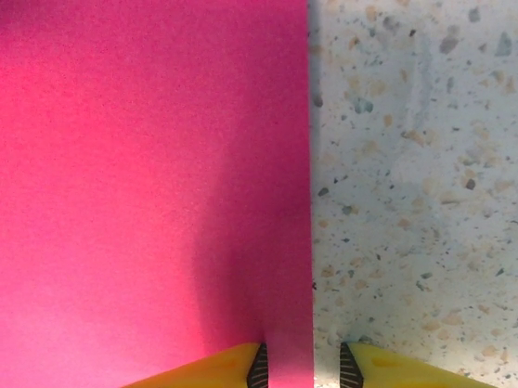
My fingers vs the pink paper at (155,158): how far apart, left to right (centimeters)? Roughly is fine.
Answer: 3 cm left
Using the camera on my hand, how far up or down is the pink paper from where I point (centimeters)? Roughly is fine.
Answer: 5 cm up
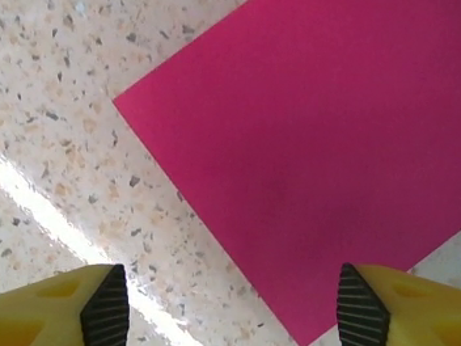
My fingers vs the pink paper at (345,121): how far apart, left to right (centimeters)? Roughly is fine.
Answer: 4 cm right
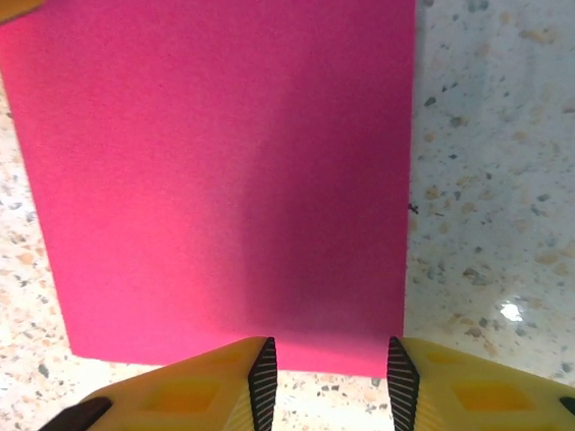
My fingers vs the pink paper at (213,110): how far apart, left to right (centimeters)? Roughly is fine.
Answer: 3 cm left
